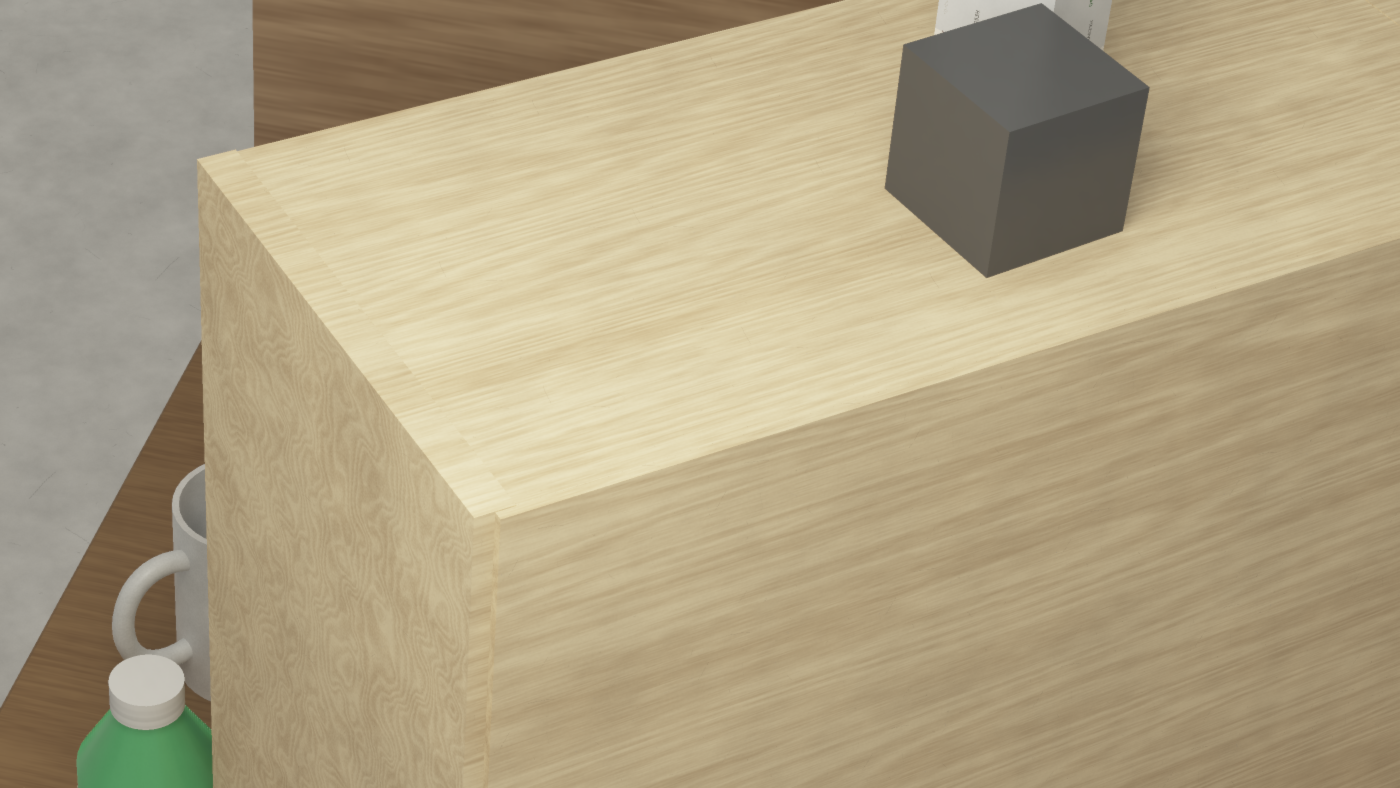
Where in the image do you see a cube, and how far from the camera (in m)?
[1015,138], 1.082 m

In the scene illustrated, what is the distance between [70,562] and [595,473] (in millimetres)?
1654

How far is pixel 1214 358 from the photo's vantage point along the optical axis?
1.137m

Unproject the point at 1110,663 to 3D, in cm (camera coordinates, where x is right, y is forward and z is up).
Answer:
(15.1, 121.2, -9.9)

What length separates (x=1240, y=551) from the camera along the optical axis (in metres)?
1.213

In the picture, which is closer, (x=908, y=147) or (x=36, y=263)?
(x=908, y=147)

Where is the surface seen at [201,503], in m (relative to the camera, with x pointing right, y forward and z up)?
(-0.228, 1.511, -0.050)

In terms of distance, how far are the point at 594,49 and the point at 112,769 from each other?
548 millimetres

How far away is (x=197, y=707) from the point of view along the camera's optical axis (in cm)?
151.6

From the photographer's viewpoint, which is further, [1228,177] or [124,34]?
[124,34]

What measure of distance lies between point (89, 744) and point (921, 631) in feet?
1.261

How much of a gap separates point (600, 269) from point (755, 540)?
0.109 m

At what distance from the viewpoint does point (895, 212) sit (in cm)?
114.1

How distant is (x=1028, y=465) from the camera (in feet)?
3.667

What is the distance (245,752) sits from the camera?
1271 mm

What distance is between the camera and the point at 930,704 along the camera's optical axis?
116.9cm

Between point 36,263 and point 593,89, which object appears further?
point 36,263

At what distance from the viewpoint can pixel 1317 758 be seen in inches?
52.26
